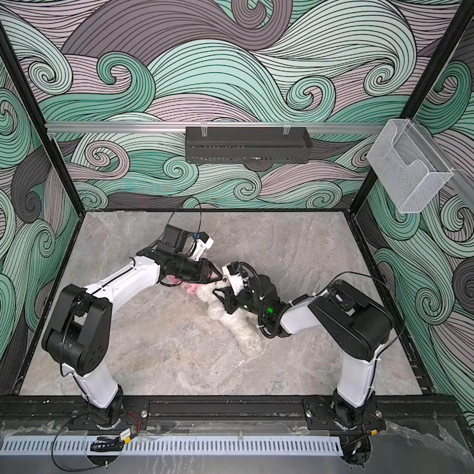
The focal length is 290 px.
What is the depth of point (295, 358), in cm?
84.8
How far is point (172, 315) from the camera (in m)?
0.932
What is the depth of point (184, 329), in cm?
90.2
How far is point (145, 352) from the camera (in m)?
0.858
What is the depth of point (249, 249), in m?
1.103
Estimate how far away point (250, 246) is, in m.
1.121
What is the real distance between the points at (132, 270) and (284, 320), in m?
0.383
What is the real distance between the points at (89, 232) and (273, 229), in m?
0.748
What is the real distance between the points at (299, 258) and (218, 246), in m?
0.307
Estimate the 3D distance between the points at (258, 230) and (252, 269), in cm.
47.2
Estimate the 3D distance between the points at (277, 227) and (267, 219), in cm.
5.5
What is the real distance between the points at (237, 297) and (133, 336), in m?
0.347
